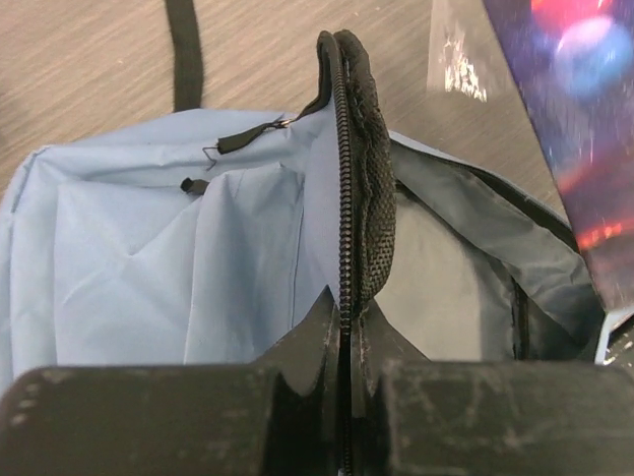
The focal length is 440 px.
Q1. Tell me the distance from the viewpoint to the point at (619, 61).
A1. Around 16.9 centimeters

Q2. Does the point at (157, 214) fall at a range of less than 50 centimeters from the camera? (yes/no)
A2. Yes

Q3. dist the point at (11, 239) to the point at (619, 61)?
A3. Around 37.0 centimeters

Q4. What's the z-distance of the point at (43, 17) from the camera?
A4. Around 42.4 centimeters

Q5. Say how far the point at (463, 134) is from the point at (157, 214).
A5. Around 27.4 centimeters

